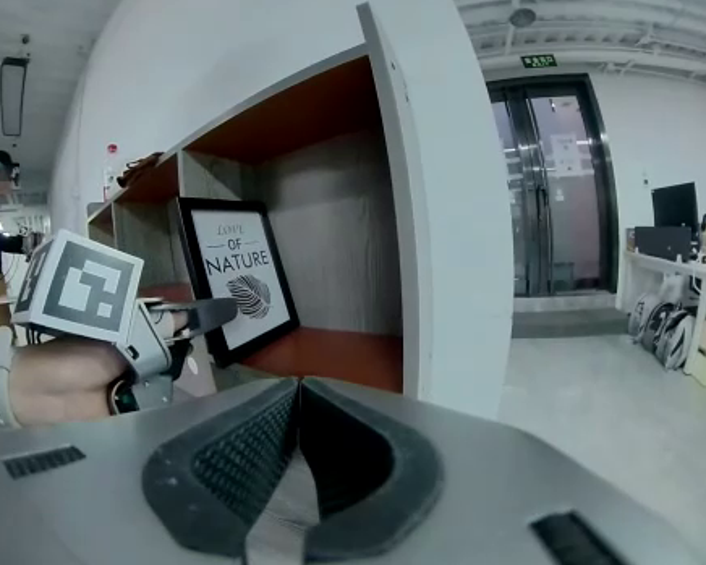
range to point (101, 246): 10.8 cm
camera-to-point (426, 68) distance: 23.5 cm
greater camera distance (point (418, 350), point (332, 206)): point (332, 206)
